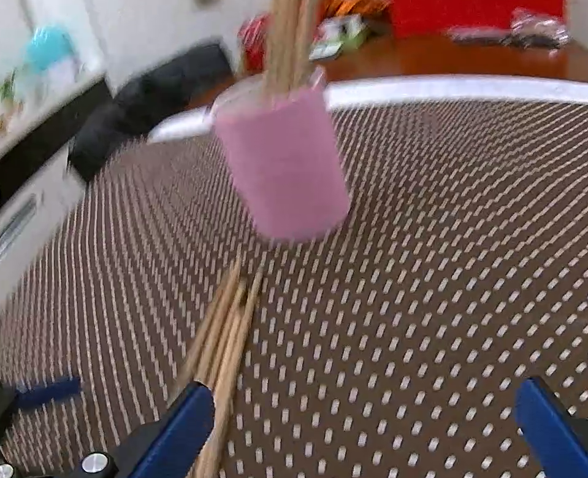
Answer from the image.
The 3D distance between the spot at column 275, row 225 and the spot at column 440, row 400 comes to 17.0 centimeters.
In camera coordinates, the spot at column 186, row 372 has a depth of 22.3 centimeters.
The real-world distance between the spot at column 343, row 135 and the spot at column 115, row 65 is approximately 127.8 centimeters.
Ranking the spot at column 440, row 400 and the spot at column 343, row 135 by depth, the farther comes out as the spot at column 343, row 135.
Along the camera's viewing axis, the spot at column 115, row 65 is 125.4 centimeters out.
